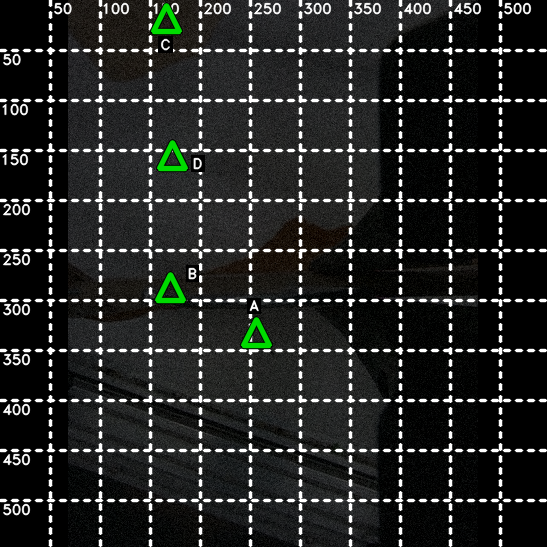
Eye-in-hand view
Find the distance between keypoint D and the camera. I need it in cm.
40.5 centimetres

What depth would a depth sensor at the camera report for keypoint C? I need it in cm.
23.5 centimetres

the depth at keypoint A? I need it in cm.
39.4 centimetres

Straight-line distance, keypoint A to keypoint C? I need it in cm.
30.0 centimetres

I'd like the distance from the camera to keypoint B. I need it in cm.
14.1 centimetres

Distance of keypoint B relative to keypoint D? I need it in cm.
31.2 centimetres

